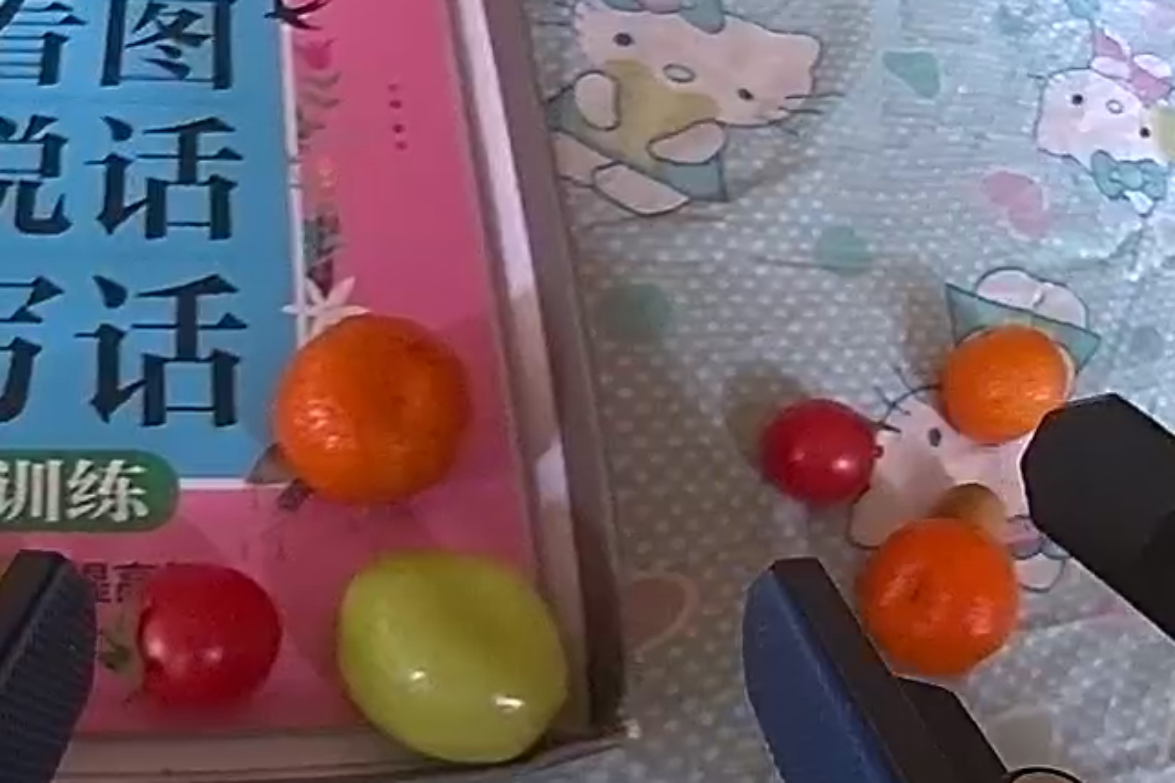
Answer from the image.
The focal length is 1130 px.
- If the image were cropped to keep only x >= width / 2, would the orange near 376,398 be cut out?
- yes
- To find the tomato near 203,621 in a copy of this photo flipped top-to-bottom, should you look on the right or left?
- left
